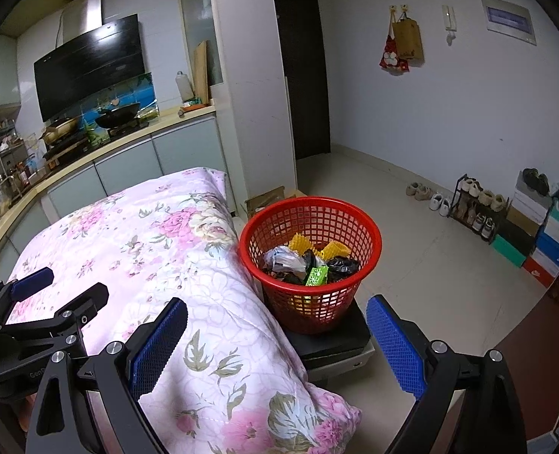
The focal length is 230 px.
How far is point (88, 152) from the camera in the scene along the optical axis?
94.6 centimetres

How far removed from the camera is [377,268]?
1107 mm

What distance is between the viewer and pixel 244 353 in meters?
0.19

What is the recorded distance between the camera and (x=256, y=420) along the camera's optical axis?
13.4 cm

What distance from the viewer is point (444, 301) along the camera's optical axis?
0.87 meters

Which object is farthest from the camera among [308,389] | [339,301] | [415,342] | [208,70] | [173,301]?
[208,70]

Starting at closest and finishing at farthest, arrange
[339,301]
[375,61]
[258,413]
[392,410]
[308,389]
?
[258,413] < [308,389] < [339,301] < [392,410] < [375,61]

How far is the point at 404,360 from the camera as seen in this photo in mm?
67

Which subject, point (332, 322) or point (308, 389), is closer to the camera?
point (308, 389)

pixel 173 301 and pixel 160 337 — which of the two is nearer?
pixel 160 337

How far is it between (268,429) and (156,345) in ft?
0.42

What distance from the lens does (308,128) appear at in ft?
7.46

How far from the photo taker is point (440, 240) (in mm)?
1191

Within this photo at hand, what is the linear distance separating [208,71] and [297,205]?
3.826 ft

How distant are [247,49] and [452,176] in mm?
1666

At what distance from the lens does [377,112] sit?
180.3 centimetres

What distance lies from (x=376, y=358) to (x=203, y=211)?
0.81 metres

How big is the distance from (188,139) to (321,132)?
64.13 inches

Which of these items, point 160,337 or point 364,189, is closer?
point 160,337

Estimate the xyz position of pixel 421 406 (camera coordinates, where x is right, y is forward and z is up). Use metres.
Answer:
(0.039, 0.039, -0.048)

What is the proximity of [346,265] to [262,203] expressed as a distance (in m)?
0.98

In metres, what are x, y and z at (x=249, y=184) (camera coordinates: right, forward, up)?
(-0.164, 1.242, 0.228)

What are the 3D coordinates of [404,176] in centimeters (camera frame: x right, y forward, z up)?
(111.9, 184.6, 46.5)
